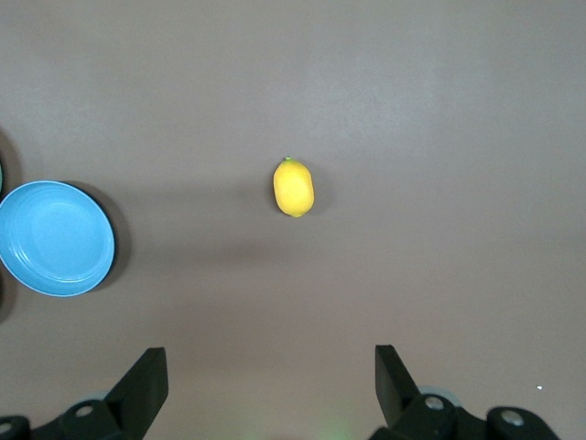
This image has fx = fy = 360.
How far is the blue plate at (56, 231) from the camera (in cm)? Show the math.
Actual span ~ 19.5 cm
Edges: (57, 181), (57, 295)
Span in pixels = 295 - 181 = 114 px
Depth = focal length * actual span / span in pixels = 360 * 19.5 / 114 = 61.6 cm
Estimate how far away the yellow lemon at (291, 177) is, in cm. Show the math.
Actual span ~ 9.3 cm
Edges: (288, 156), (298, 216)
Span in pixels = sqrt((298 - 288)**2 + (216 - 156)**2) = 61 px
Depth = focal length * actual span / span in pixels = 360 * 9.3 / 61 = 54.9 cm
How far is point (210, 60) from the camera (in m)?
0.539
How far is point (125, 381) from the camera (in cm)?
12.0
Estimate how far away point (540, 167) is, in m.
0.563
